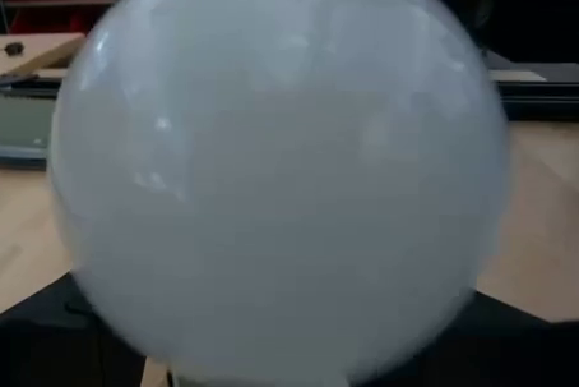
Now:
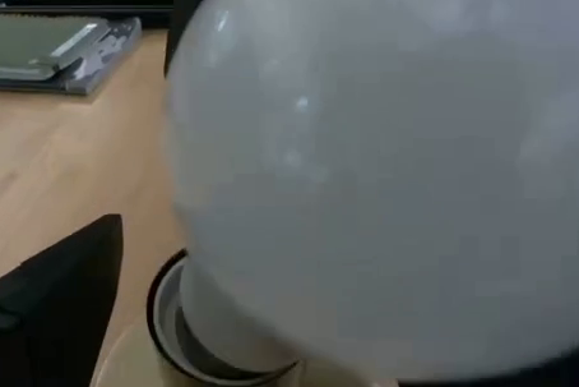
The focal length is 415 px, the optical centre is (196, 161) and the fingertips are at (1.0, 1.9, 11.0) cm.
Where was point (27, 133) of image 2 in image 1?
[27, 209]
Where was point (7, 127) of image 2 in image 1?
[8, 203]
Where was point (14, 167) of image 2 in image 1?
[16, 242]
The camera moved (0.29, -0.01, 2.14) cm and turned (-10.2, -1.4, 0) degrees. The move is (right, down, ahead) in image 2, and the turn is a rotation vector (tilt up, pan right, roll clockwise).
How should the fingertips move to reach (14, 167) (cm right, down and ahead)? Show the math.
Same point in image 1: (16, 242)
Lens distortion: small
Without the rotation = (16, 242) rotated by (10.2, 1.4, 0) degrees = (31, 167)
Disparity in x = 31 - 14 = 17 px
Pixels from centre = 31 - 196 = -165 px
Depth = (focal length · move right - pixels from centre · move ahead) / disparity = (415 · 0.29 - (-165) · 2.14) / 17 = (120.35 - (-353.1)) / 17 = 473.45 / 17 = 27.8 cm
Right of the camera = (x - centre x) · depth / focal length = (14 - 196) · 27.8 / 415 = -12.2 cm
Down from the camera = (y - centre y) · depth / focal length = (167 - 161) · 27.8 / 415 = 0.4 cm
Offset = (right, down, depth) - fingertips = (-12.2, 0.4, 27.8) - (1.0, 1.9, 11.0) = (-13.2, -1.5, 16.8) cm
Between the fingers? no
